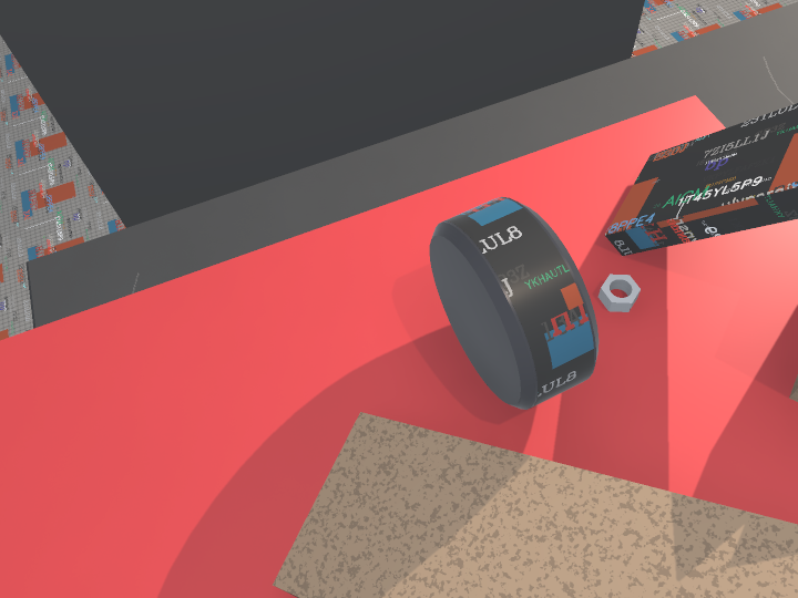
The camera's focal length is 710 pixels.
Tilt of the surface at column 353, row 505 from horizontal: 19 deg
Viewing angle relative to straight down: 33 deg
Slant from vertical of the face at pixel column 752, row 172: 43 deg
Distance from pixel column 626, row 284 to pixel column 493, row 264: 111 millimetres
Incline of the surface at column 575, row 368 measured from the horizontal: 79 deg
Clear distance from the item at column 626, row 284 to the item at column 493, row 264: 37 millimetres
